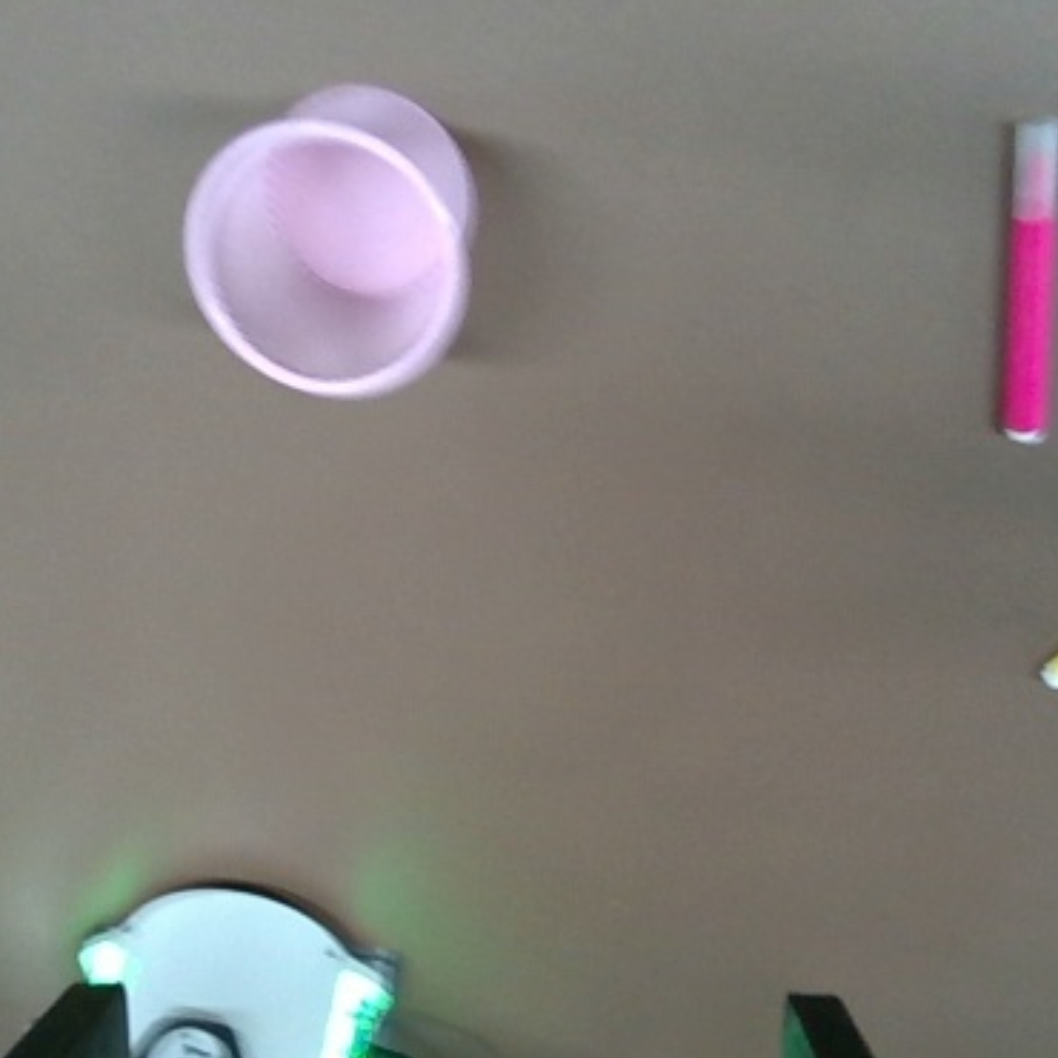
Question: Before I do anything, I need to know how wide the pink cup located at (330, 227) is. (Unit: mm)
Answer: 92mm

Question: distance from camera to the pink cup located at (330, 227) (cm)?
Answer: 44.5cm, roughly.

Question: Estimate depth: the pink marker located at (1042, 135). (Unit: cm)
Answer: Maybe 42.2cm.

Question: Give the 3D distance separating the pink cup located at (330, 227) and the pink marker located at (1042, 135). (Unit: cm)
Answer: The distance is about 27.9cm.

